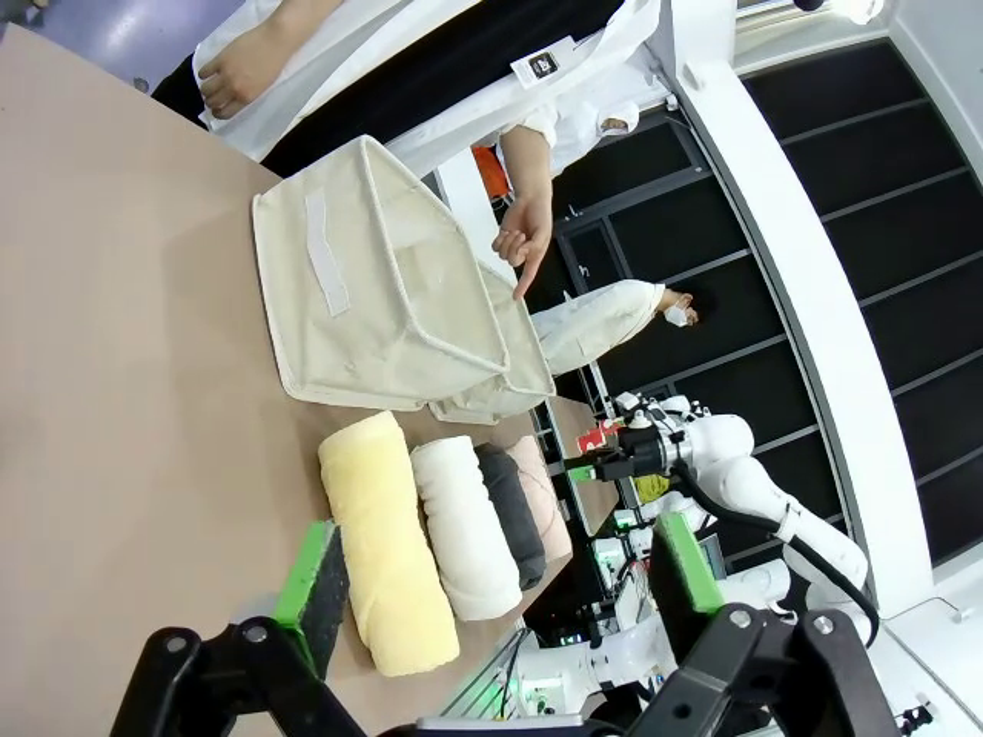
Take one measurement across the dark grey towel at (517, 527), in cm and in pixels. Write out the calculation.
Actual span: about 20.5 cm
Endpoints: (490, 445), (537, 584)
Span in the image = sqrt((537 - 490)^2 + (584 - 445)^2) = 147 px
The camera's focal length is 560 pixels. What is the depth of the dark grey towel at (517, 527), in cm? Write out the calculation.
Distance from the camera = focal length * actual span / span in the image = 560 * 20.5 / 147 = 78.1 cm
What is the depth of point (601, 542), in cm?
219.8
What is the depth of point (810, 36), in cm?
381.8
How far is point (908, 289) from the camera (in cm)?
357.6
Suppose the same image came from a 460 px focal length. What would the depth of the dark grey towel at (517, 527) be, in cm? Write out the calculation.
Distance from the camera = focal length * actual span / span in the image = 460 * 20.5 / 147 = 64.1 cm
